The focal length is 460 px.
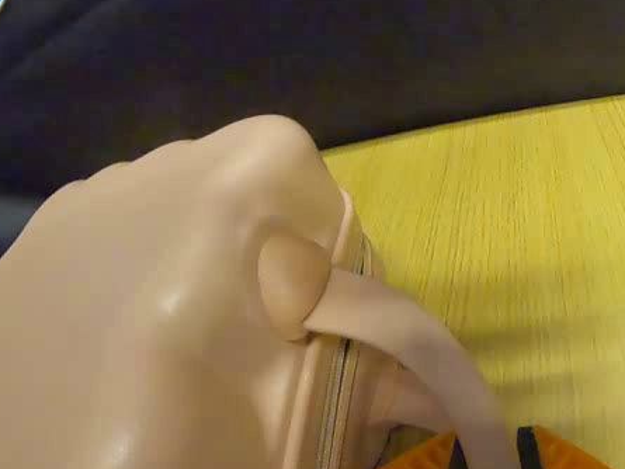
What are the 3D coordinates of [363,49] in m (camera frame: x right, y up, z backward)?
(0.028, 0.159, -0.324)

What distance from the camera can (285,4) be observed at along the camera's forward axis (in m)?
0.301

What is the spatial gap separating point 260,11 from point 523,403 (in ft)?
1.123

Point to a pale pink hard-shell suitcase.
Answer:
[129,395]

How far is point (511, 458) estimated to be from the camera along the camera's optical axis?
3.87 inches

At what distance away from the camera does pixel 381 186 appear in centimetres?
37.1

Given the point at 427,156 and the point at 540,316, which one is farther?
the point at 427,156

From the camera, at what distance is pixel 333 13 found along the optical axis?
0.300 meters

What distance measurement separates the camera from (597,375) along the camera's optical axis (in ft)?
0.602

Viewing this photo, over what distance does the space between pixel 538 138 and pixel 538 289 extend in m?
0.164

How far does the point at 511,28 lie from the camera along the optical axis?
0.278 meters

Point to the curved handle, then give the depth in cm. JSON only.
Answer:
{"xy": [426, 353], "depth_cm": 11.7}

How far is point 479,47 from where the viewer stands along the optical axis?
0.983 ft

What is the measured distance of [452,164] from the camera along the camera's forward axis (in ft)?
1.142

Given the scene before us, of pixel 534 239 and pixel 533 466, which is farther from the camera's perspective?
pixel 534 239

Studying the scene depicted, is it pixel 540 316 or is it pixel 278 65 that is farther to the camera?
pixel 278 65

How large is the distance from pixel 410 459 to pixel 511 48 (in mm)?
318

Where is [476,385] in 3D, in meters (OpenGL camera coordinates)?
(0.041, -0.046, -0.109)

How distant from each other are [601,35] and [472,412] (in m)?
0.319
